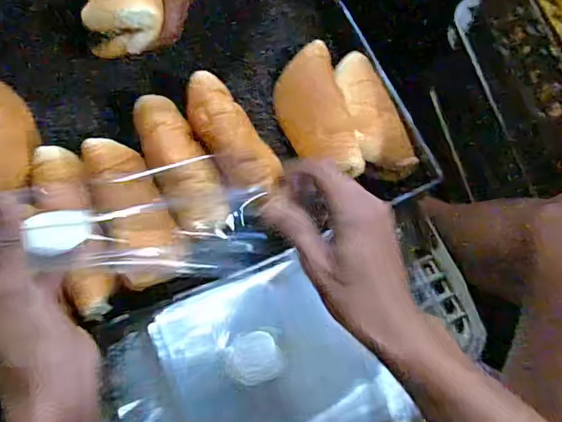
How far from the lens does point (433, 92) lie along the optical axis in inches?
29.09

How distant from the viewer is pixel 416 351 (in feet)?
1.064

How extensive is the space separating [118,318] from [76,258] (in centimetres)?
6.3

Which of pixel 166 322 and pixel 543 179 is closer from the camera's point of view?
pixel 166 322

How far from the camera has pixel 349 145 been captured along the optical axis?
0.510 m

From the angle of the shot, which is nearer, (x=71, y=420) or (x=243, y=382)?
(x=71, y=420)

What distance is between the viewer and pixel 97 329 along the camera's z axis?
0.447 meters

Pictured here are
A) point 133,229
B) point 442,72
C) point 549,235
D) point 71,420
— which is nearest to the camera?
point 71,420

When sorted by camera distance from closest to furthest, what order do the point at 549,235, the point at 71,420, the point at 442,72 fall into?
1. the point at 71,420
2. the point at 549,235
3. the point at 442,72

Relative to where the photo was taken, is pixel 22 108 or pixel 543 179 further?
pixel 543 179

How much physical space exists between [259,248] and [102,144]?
17.9 cm

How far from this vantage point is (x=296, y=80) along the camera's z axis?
1.720 feet

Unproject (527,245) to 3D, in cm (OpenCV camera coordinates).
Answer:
(25.2, 3.3, 53.5)

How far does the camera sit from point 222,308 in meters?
0.474

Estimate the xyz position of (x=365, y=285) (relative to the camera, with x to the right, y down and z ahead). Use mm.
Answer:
(54, 46, 335)

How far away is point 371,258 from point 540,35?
33.9cm

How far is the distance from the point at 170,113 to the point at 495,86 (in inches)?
15.10

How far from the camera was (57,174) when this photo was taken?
1.504ft

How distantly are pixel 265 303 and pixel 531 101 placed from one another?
35.7 cm

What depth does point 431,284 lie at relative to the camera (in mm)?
569

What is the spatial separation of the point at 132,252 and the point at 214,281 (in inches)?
3.10

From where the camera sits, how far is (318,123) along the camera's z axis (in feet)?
1.664

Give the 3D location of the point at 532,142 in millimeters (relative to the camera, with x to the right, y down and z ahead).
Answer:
(275, -77, 556)
